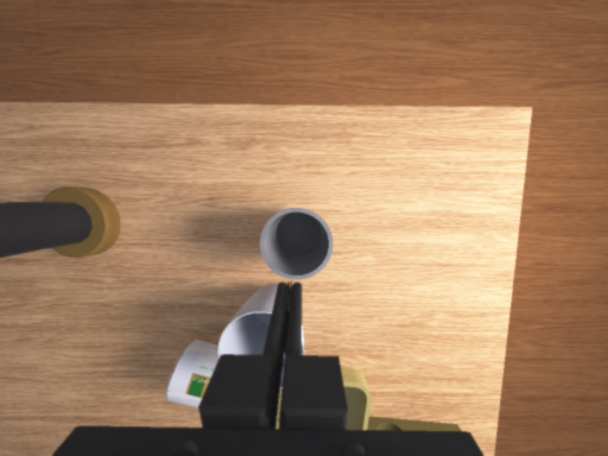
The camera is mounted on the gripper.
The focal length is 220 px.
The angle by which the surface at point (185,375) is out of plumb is 59°.
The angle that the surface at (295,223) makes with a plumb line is 90°.
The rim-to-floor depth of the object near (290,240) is 7.9 centimeters.
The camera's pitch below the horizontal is 84°.
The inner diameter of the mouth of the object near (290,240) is 6.2 centimeters.
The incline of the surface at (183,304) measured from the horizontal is 0°.
